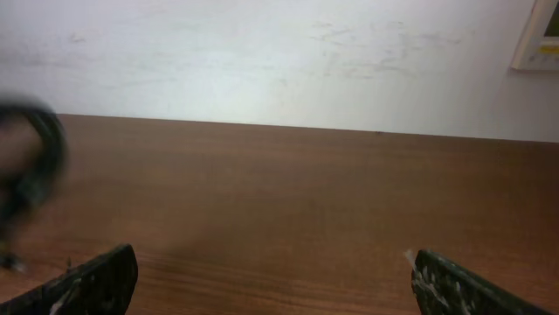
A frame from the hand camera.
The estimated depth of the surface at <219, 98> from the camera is 0.623 m.
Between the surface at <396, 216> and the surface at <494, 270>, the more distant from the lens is the surface at <396, 216>.
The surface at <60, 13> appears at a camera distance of 0.582 m.
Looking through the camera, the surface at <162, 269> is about 0.299 m away.
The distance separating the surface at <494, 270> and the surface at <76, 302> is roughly 0.372 m.
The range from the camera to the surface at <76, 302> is 0.067 m.
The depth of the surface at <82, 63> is 0.628 m.
